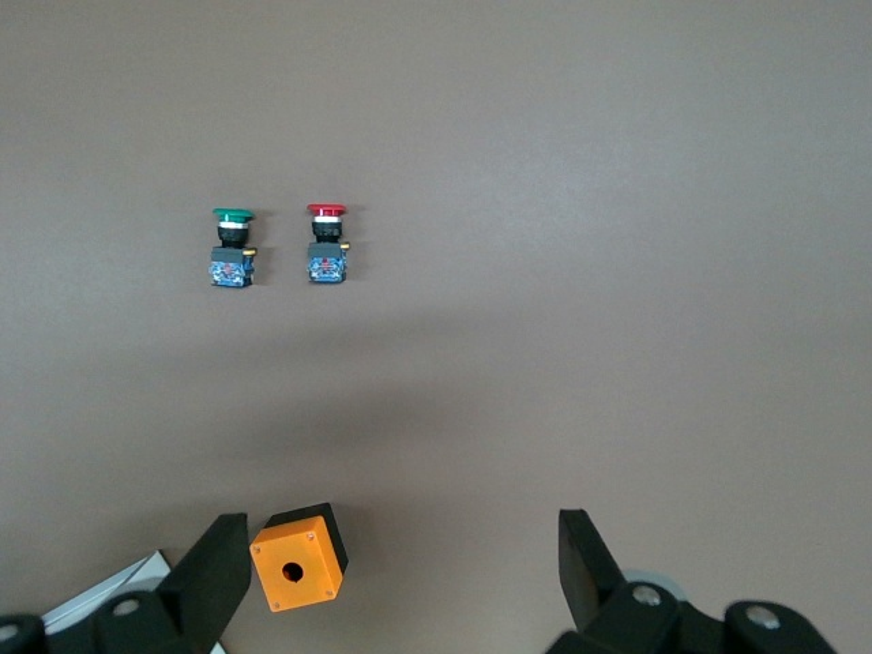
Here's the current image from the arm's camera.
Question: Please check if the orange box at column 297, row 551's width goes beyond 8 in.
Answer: No.

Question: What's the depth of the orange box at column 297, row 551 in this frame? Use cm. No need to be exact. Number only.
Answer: 53

